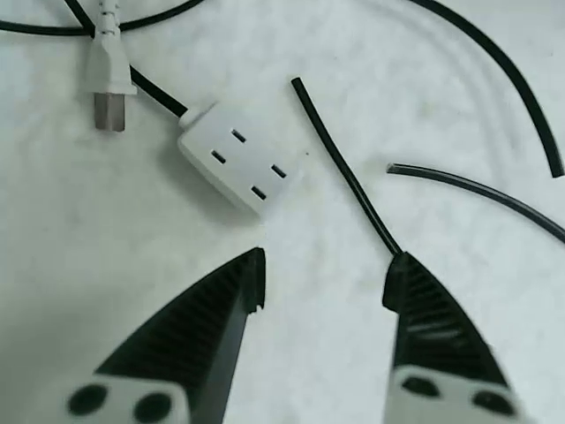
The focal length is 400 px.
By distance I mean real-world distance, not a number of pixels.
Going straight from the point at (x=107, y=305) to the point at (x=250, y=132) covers 9.8 centimetres.
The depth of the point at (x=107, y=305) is 17.7 centimetres.
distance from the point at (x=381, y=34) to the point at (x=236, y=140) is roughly 9.3 centimetres
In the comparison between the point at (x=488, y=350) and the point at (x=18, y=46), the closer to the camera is the point at (x=488, y=350).
